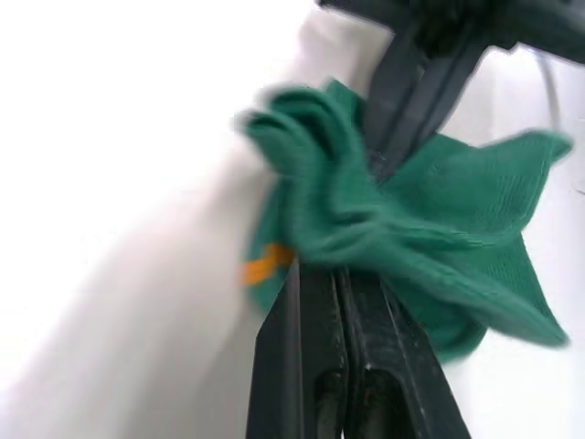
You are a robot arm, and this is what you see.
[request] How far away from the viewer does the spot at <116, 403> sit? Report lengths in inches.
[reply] Roughly 4.1 in from the viewpoint.
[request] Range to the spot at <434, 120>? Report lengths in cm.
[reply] The depth is 12.5 cm.
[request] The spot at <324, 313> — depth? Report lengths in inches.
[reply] That's 2.5 in.
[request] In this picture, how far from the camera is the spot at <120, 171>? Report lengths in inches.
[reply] It's about 5.5 in away.
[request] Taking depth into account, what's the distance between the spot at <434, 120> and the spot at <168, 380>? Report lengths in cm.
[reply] Somewhere around 12.1 cm.
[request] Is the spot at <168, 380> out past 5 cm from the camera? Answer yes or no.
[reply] Yes
